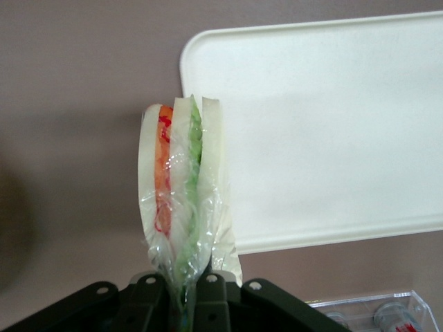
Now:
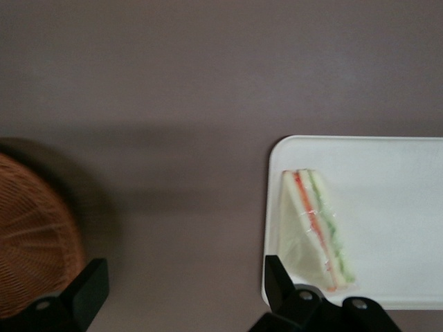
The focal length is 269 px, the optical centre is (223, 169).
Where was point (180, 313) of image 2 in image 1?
[111, 276]
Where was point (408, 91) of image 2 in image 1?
out of view
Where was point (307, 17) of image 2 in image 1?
out of view
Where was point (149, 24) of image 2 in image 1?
out of view
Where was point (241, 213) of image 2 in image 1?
hidden
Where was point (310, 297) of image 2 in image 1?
on the gripper
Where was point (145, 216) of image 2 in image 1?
[38, 165]
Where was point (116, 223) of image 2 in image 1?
[4, 178]
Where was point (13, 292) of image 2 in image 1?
out of view
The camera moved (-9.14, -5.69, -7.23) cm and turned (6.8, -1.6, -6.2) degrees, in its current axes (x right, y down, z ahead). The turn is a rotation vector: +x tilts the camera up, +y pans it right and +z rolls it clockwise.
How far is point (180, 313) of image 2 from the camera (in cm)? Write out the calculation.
Same point in image 1: (111, 276)
Lens distortion: small
Without the rotation = (111, 276) rotated by (-6.8, 1.6, 6.2) degrees = (101, 300)
Shift in x = 101 - 180 = -79 px
Pixels from centre = 101 - 223 = -122 px
Depth = (focal length * move right - pixels from centre * move ahead) / shift = (269 * (-9.14) - (-122) * (-7.23)) / (-79) = (-2458.66 - 882.06) / (-79) = -3340.72 / (-79) = 42.3 cm
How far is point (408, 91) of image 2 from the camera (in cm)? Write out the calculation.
Same point in image 1: out of view, so can't triangulate
Depth by eye ≈ 34.5 cm
